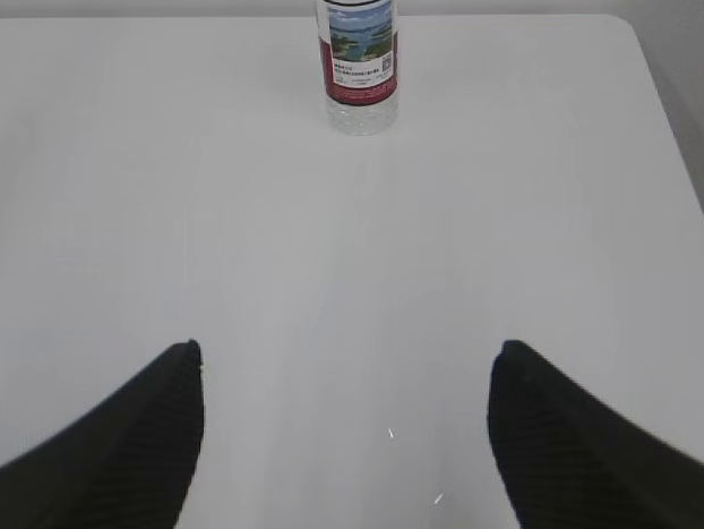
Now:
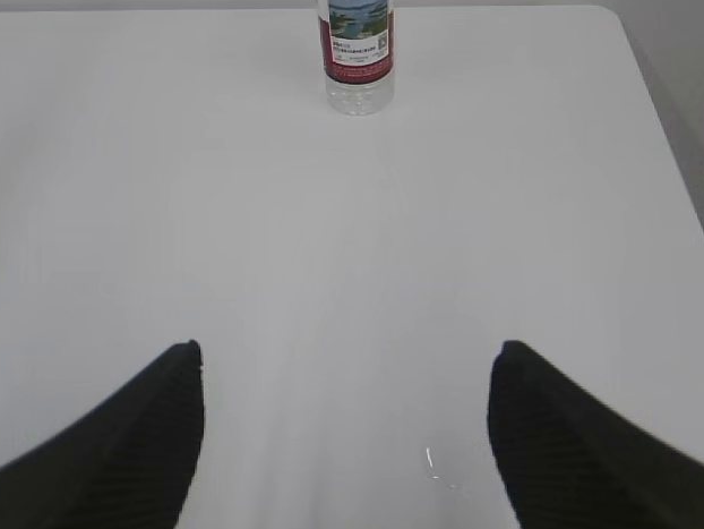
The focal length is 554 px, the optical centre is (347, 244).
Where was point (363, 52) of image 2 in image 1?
[366, 75]
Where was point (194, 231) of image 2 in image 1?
[190, 266]
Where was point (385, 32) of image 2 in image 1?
[389, 53]
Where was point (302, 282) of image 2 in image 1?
[304, 323]
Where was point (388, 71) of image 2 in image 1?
[392, 92]
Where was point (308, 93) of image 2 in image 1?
[308, 111]
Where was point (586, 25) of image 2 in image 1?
[599, 35]
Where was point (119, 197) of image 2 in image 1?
[113, 228]
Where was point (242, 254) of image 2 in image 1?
[241, 291]
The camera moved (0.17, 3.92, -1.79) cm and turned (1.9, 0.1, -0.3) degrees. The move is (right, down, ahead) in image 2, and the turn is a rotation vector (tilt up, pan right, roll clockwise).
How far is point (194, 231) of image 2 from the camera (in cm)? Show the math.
Same point in image 1: (190, 266)
Lens distortion: small
With the camera's turn undone = (190, 266) rotated by (-1.9, -0.1, 0.3) degrees = (189, 284)
Shift in y = 284 - 231 = 53 px
Pixels from centre = 284 - 244 = 40 px
Depth = (focal length * move down - pixels from centre * move ahead) / shift = (554 * 3.92 - 40 * (-1.79)) / 53 = (2171.68 - (-71.6)) / 53 = 2243.28 / 53 = 42.3 cm
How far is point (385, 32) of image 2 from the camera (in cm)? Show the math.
Same point in image 1: (389, 53)
Lens distortion: small
With the camera's turn undone = (389, 53) rotated by (-1.9, -0.1, 0.3) degrees = (389, 74)
Shift in y = 74 - 32 = 42 px
Pixels from centre = 74 - 244 = -170 px
Depth = (focal length * move down - pixels from centre * move ahead) / shift = (554 * 3.92 - (-170) * (-1.79)) / 42 = (2171.68 - 304.3) / 42 = 1867.38 / 42 = 44.5 cm
